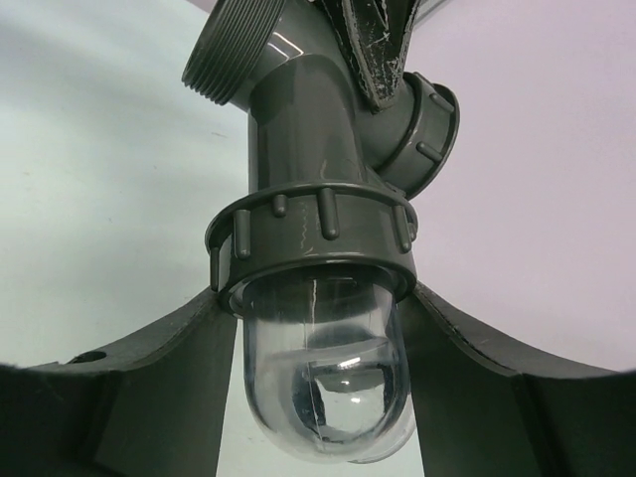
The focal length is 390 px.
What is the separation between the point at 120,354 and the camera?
0.079 meters

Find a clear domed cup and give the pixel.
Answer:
(323, 383)

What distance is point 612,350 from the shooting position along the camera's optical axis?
1.708ft

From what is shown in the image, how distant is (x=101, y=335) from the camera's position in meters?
0.341

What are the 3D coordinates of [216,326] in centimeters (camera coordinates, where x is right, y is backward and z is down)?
(-3.1, -11.7, 2.7)

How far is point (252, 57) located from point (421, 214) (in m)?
0.607

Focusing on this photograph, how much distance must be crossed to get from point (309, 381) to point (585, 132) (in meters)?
0.623

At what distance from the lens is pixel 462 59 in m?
0.694

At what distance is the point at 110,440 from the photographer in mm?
63

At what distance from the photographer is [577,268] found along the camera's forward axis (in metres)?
0.554

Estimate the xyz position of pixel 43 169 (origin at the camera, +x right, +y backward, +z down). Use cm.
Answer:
(-25.5, -36.0, -6.3)

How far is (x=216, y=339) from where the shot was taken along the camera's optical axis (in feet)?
0.381

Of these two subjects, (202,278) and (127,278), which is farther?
(202,278)

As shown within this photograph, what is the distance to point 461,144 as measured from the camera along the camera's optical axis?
2.239 feet

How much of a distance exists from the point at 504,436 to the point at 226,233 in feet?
0.321

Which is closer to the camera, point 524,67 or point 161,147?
point 161,147

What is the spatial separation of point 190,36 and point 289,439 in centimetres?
62.2

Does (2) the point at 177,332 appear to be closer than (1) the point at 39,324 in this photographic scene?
Yes
